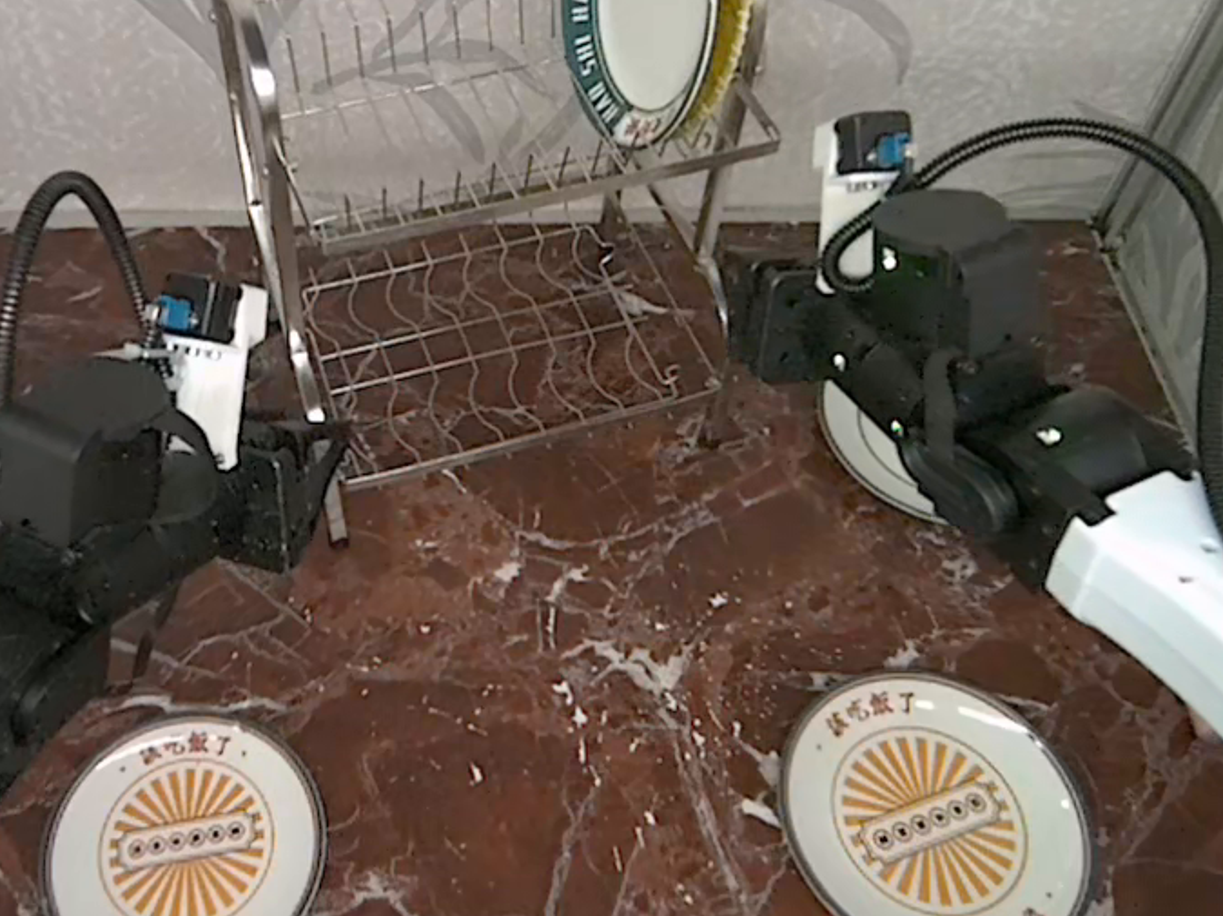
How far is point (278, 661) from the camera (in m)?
0.962
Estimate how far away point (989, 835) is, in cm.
87.1
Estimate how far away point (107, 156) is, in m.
1.231
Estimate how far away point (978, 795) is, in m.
0.893
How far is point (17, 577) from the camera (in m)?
0.563
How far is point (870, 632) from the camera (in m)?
0.979
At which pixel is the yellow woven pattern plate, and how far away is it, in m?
(743, 17), 0.808 m
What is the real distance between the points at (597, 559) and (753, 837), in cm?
22.7
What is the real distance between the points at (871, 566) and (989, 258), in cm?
50.0
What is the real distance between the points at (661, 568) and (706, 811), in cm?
18.5
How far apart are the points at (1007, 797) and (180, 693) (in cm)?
56.8
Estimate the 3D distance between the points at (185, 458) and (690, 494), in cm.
52.6
